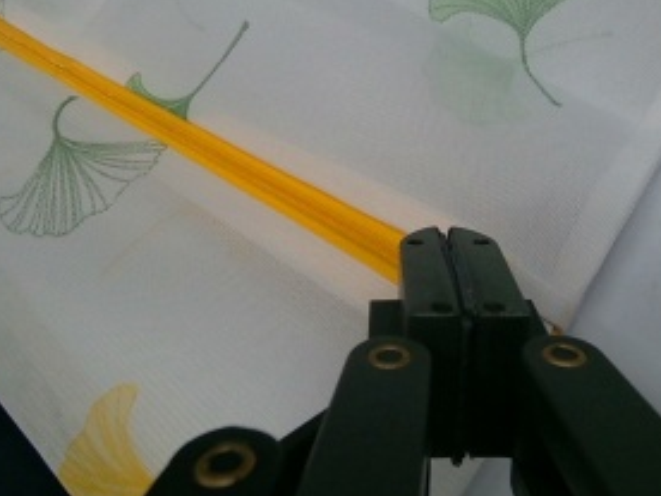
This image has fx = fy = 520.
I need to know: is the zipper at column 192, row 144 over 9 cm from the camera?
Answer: Yes
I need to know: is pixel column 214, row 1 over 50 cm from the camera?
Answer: No
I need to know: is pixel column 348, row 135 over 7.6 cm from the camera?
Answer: Yes
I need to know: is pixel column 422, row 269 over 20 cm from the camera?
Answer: No
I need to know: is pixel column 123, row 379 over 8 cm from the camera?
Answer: Yes
